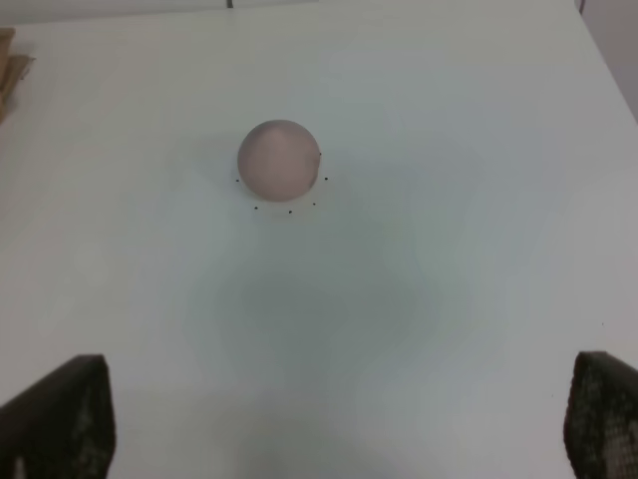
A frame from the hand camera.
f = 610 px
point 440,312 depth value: 43.0 cm
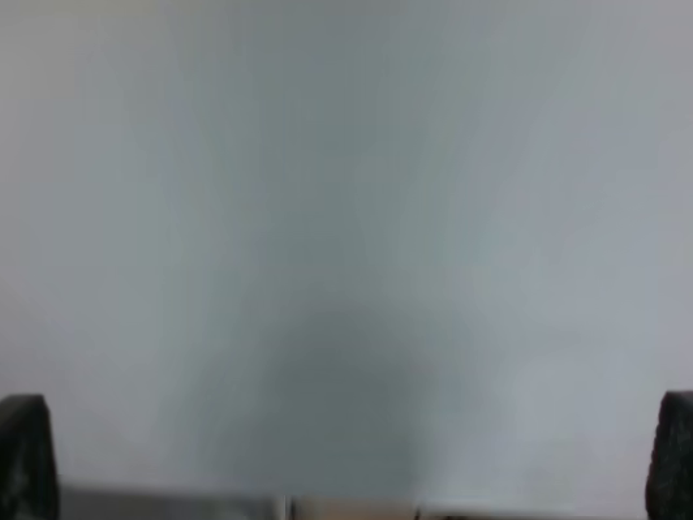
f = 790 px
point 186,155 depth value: 30.0 cm
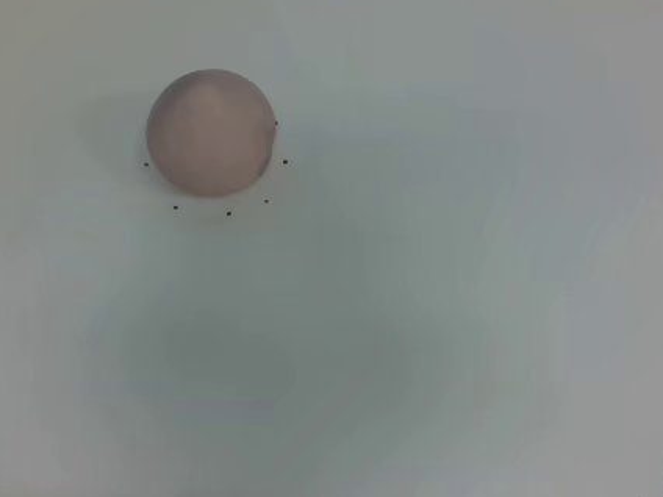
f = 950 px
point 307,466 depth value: 40.1 cm
